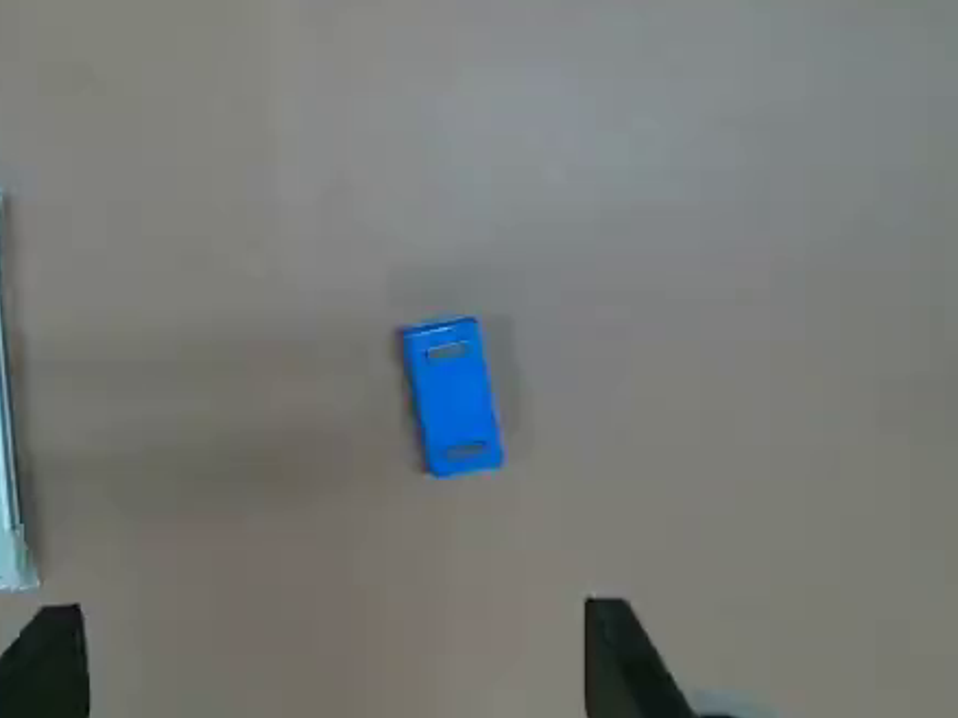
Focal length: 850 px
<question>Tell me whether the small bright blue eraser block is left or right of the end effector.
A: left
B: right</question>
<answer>B: right</answer>
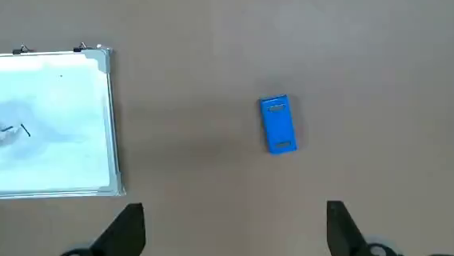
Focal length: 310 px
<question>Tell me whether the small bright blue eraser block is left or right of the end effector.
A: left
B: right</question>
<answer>B: right</answer>
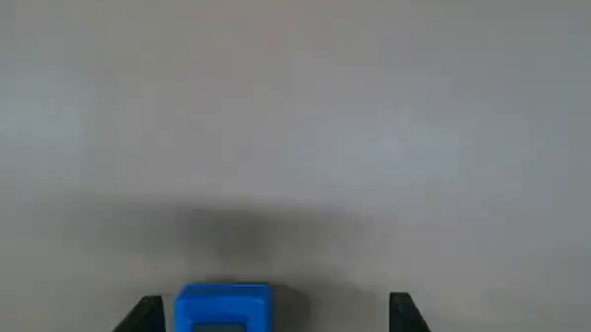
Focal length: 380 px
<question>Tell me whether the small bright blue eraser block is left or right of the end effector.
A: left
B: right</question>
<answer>A: left</answer>
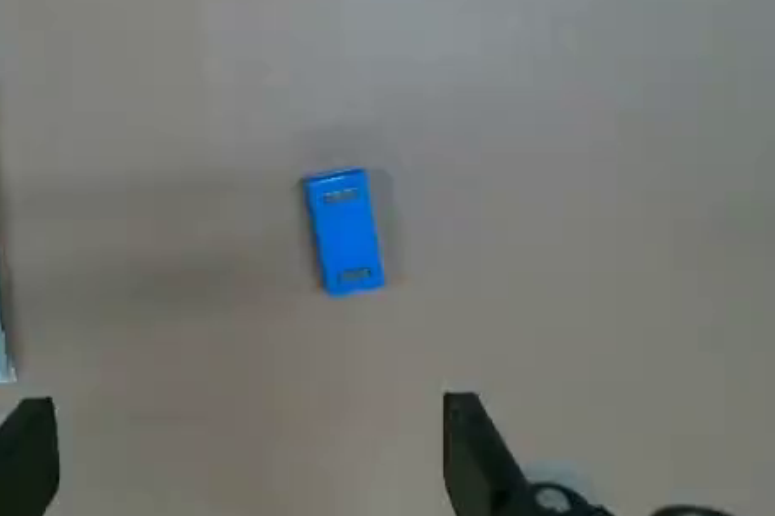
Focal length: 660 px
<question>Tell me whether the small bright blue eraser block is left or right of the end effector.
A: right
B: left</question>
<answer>A: right</answer>
